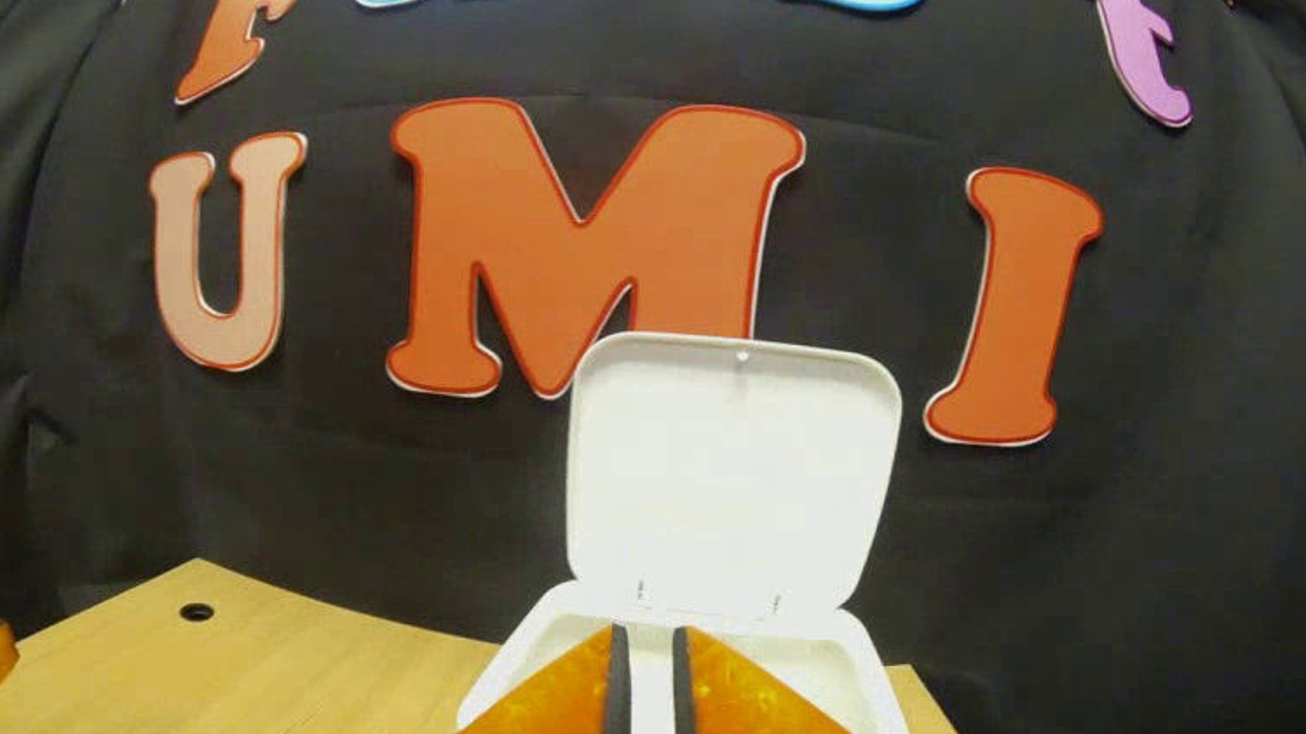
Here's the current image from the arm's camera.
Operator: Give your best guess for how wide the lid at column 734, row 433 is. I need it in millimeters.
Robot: Approximately 167mm.
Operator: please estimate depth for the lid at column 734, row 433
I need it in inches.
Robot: Approximately 11.0in.
